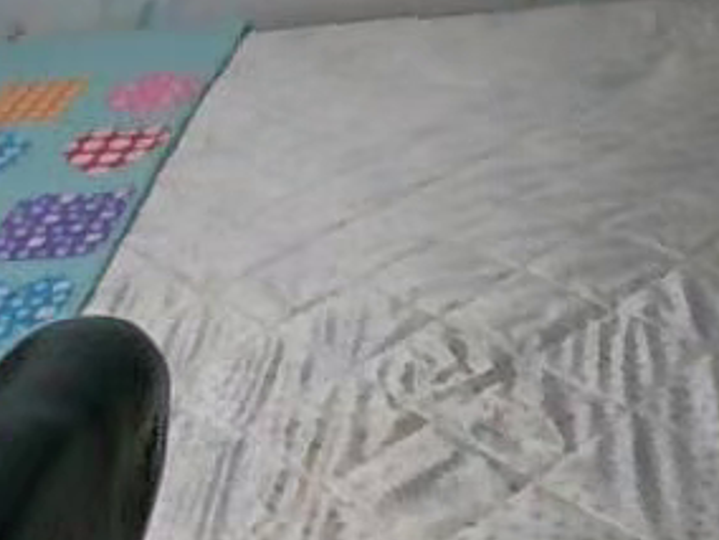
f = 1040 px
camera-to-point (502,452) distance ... 695 millimeters
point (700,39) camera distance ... 1319 millimeters
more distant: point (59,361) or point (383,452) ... Point (383,452)
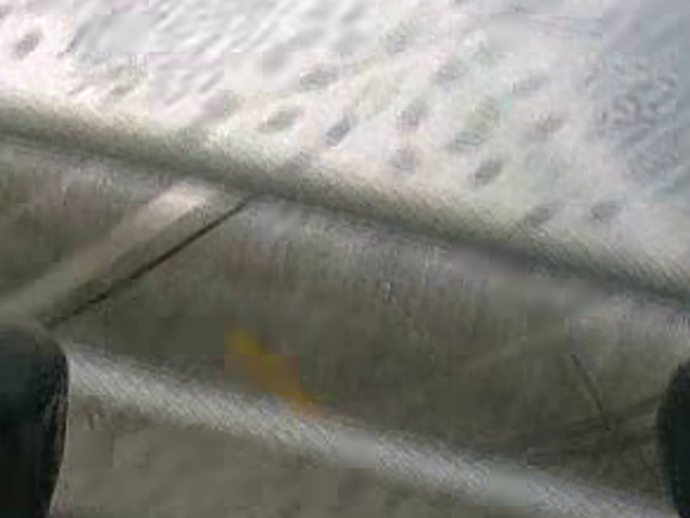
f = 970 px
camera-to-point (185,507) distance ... 346 millimeters
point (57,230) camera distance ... 265 millimeters
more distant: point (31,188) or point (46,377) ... Point (31,188)
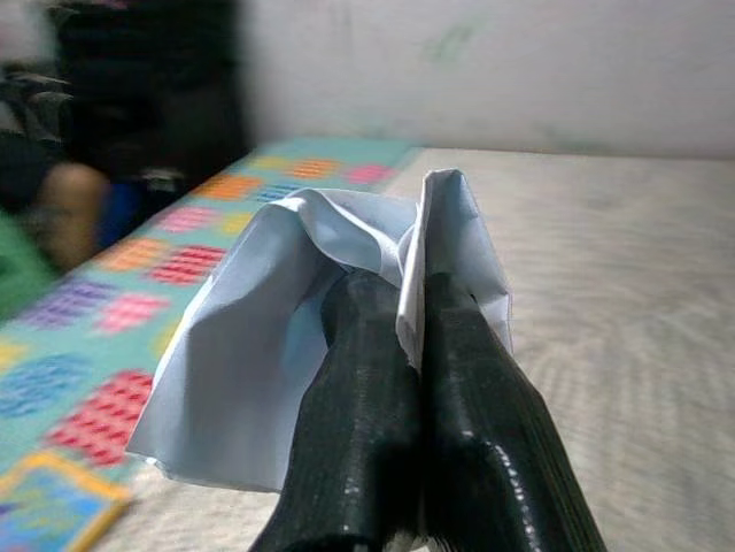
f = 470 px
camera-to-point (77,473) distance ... 567 millimeters
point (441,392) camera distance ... 62 millimeters
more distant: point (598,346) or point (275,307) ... Point (598,346)
